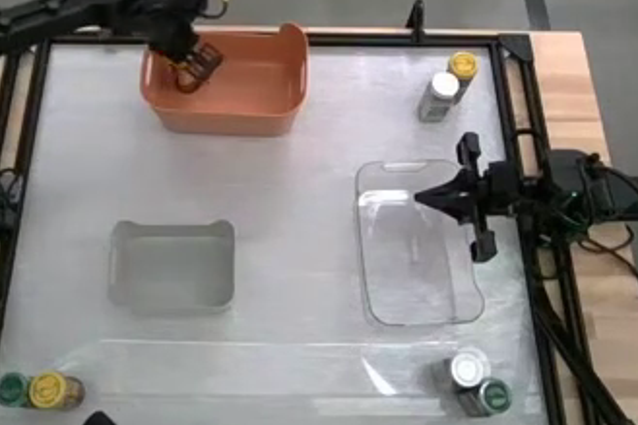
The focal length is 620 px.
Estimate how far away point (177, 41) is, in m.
0.92
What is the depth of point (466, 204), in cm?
84.7
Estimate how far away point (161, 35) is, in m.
0.87
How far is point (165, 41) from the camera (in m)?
0.90
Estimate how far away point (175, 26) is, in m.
0.89
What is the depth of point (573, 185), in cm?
77.6
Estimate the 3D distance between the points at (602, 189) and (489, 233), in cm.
17.7
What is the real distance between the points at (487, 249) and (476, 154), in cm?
13.9
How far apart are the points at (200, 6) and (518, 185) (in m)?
0.52
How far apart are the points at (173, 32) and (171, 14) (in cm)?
2.7
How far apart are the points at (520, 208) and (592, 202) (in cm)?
11.9
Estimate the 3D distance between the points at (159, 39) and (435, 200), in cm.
45.1
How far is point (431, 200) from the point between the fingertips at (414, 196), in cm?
2.5
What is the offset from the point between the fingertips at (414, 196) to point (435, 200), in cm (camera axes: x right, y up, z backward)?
2.7, -0.4, 1.3
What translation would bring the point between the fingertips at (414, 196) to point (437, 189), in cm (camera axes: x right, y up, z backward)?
3.1, 1.2, 0.7
